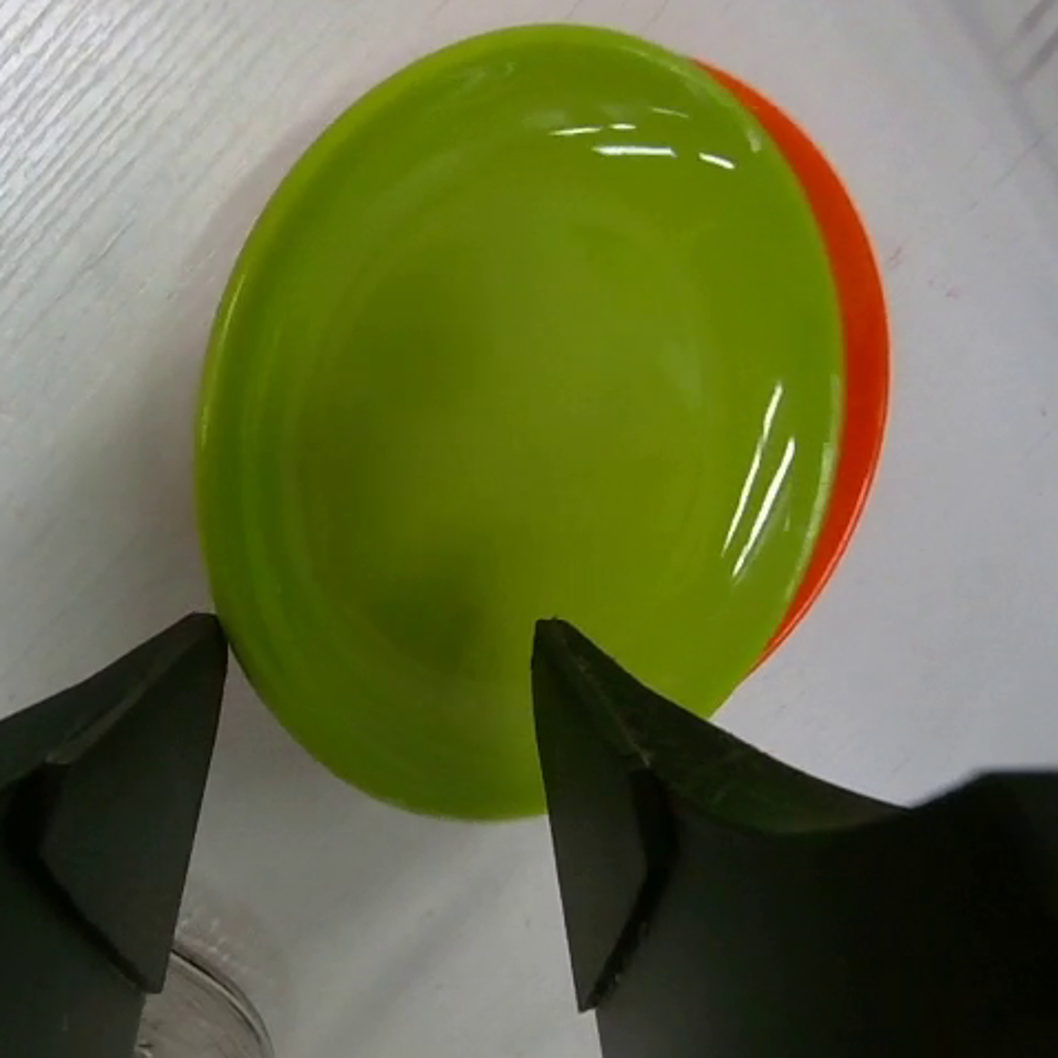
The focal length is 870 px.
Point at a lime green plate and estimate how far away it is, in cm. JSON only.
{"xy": [534, 399], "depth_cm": 17.9}
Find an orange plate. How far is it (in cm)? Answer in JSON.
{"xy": [848, 333], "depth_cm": 19.4}
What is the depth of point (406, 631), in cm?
18.0
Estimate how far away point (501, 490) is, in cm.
18.2
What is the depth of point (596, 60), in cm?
15.6
